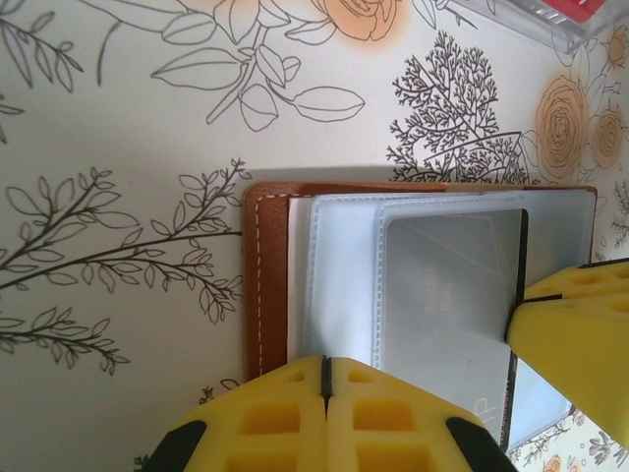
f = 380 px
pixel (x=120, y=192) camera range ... 7.1 centimeters
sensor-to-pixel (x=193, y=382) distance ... 8.3 centimeters
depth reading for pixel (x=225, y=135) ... 8.0 centimeters
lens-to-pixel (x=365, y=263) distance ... 9.4 centimeters
